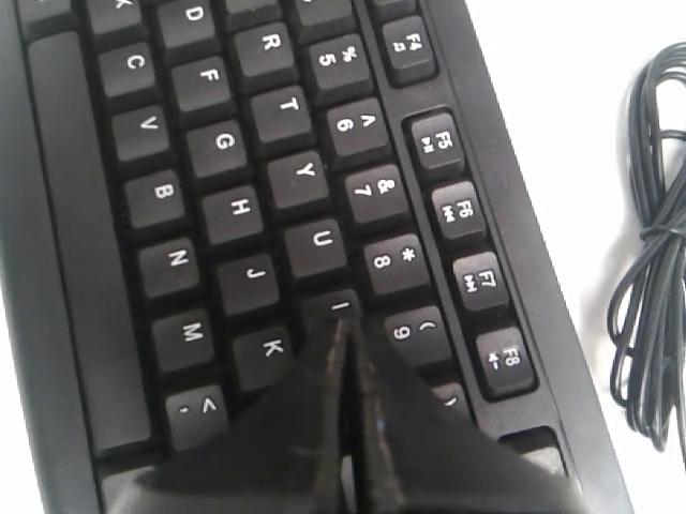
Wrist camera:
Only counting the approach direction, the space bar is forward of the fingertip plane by 1.3 inches.
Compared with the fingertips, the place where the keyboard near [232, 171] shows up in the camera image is higher.
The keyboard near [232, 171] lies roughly 2.5 inches from the fingertips.
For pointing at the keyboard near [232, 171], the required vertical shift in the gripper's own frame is up.
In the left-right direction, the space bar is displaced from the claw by 2.7 inches left.
